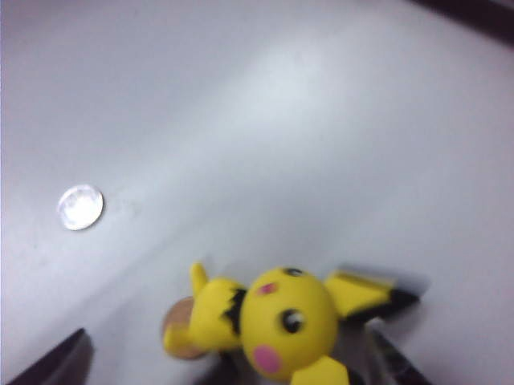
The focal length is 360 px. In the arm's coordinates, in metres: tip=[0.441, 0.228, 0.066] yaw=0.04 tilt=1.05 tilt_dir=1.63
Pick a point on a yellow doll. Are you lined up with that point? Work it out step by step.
Yellow doll: at (277, 322)
Going straight down, the gripper lands at: (232, 338)
Error right in the picture: about 0.013 m
Error up in the picture: about 0.002 m
Picture right, in the arm's axes = (cos(yaw), sin(yaw)) = (cos(0.04), sin(0.04)) = (0.999, 0.040)
Picture up, in the arm's axes = (-sin(yaw), cos(yaw)) = (-0.040, 0.999)
Move = error right * picture right + error up * picture up = 0.013 * (0.999, 0.040) + 0.002 * (-0.040, 0.999) = (0.013, 0.003) m
Goal = tip + move = (0.441, 0.228) + (0.013, 0.003) = (0.454, 0.231) m
Length of the move = sqrt(0.013^2 + 0.003^2) = 0.013 m
Lined up (within 0.02 m)? 0.013 < 0.02, so yes
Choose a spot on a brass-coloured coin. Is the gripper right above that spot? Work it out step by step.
Brass-coloured coin: at (179, 313)
Going straight down, the gripper lands at: (232, 338)
Error right in the picture: about -0.022 m
Error up in the picture: about 0.010 m
Picture right, in the arm's axes = (cos(yaw), sin(yaw)) = (cos(0.04), sin(0.04)) = (0.999, 0.040)
Picture up, in the arm's axes = (-sin(yaw), cos(yaw)) = (-0.040, 0.999)
Move = error right * picture right + error up * picture up = -0.022 * (0.999, 0.040) + 0.010 * (-0.040, 0.999) = (-0.022, 0.009) m
Goal = tip + move = (0.441, 0.228) + (-0.022, 0.009) = (0.419, 0.237) m
Length of the move = sqrt((-0.022)^2 + 0.009^2) = 0.024 m
Lined up (within 0.02 m)? 0.024 >= 0.02, so no
